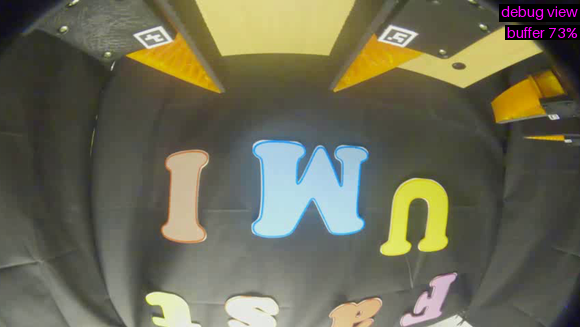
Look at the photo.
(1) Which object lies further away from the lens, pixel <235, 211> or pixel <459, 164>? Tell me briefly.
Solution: Farther: pixel <459, 164>
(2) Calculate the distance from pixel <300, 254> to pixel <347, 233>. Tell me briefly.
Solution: I'd say 6.3 inches.
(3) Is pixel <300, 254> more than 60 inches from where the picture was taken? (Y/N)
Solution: N
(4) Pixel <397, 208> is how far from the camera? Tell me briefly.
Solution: Depth: 26.3 inches.
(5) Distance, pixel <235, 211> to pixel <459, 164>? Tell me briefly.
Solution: The distance is about 33.4 inches.
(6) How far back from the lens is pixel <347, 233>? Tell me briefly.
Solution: 25.0 inches from the camera.
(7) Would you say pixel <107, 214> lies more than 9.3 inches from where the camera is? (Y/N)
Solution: Y
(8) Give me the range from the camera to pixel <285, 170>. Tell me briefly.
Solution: I'd estimate 23.8 inches.
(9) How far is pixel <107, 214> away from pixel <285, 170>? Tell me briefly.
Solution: That's roughly 24.6 inches.
